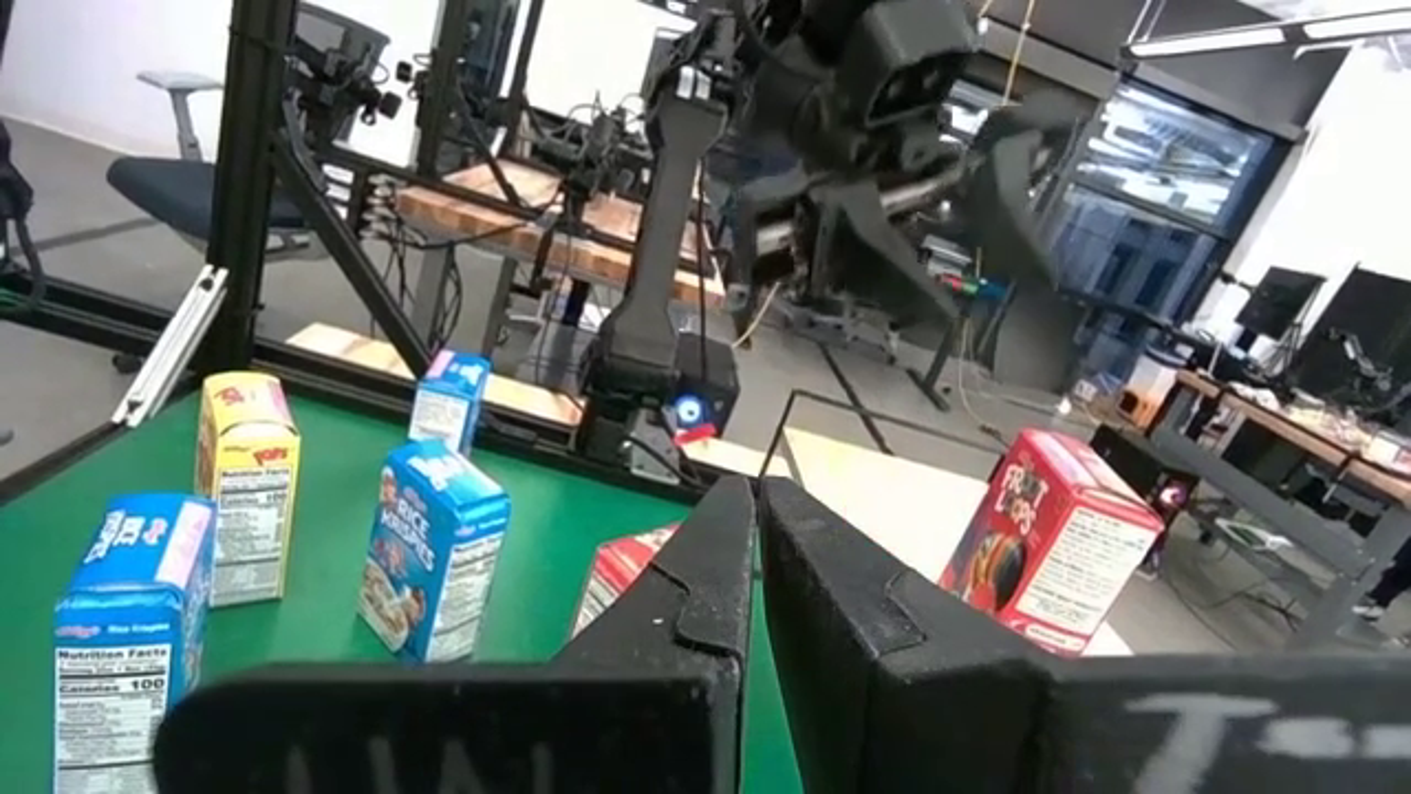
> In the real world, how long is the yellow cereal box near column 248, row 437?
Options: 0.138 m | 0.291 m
0.138 m
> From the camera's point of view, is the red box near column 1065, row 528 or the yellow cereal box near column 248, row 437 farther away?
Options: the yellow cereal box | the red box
the yellow cereal box
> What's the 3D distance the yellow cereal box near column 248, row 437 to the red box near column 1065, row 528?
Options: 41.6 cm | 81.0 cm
41.6 cm
